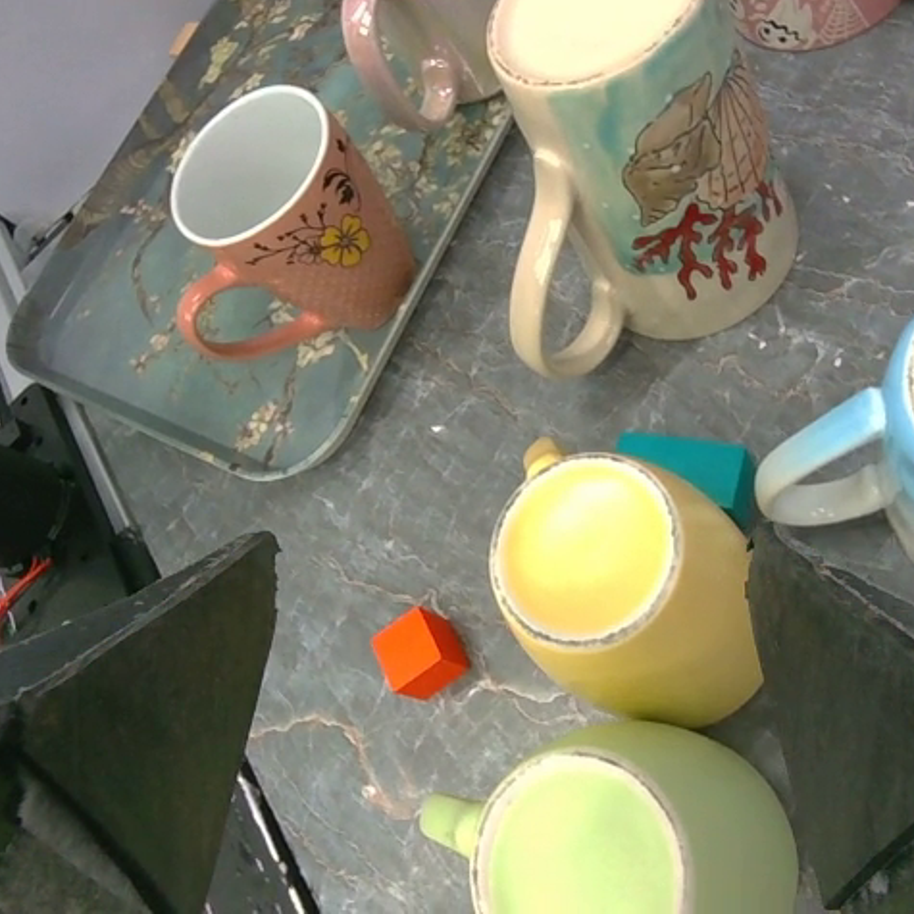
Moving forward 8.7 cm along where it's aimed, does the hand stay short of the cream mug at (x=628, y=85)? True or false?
true
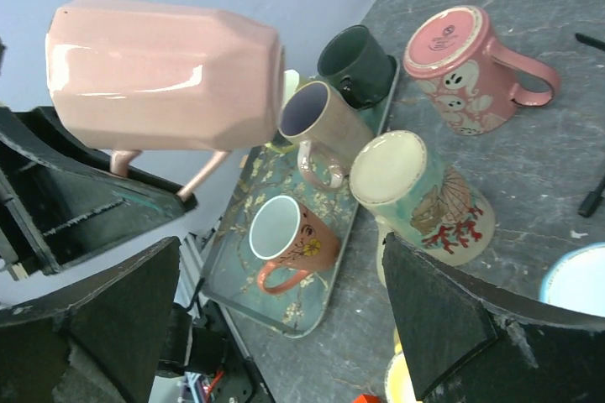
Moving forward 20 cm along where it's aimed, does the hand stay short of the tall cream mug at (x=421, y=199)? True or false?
false
